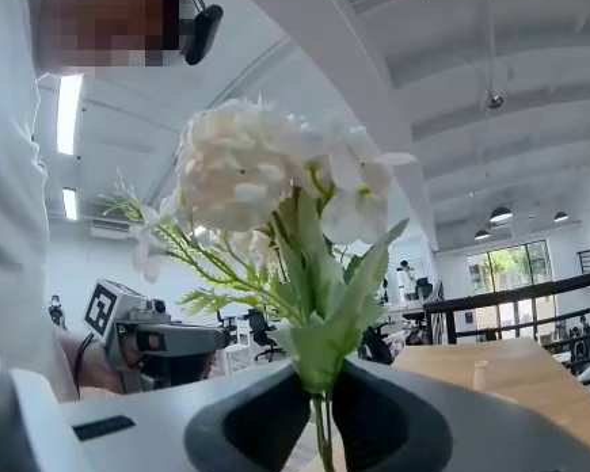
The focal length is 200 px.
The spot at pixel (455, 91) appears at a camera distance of 2.17 m.
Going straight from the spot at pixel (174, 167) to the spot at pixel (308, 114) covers 2.35 m.
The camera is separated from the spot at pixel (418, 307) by 2.42 m.
